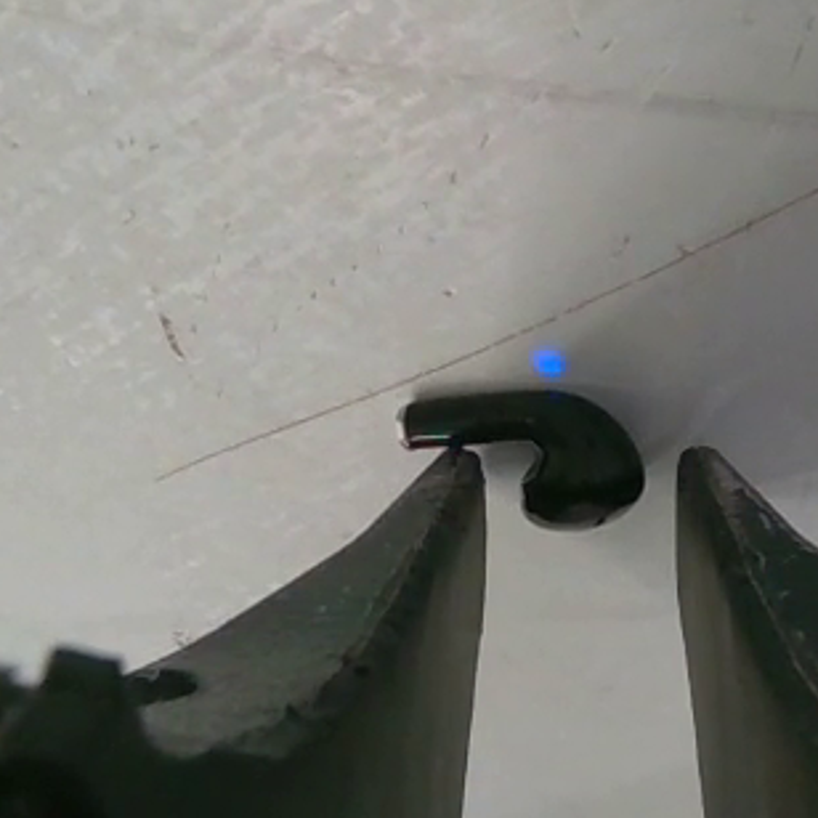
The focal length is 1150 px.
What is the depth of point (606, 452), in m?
0.148
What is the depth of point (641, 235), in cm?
13.1
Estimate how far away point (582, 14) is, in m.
0.116
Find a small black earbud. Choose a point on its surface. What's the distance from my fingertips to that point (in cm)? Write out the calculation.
Where the fingertips would meet: pixel (574, 468), depth: about 14.9 cm
Small black earbud: pixel (582, 482), depth: about 14.8 cm
Forward = object depth - fingertip depth = 14.8 - 14.9 = -0.1 cm
Right of the fingertips: about 0.1 cm
Down from the fingertips: about 0.2 cm
Total distance = sqrt(forward^2 + right^2 + down^2) = sqrt((-0.1)^2 + 0.1^2 + 0.2^2) = 0.2 cm
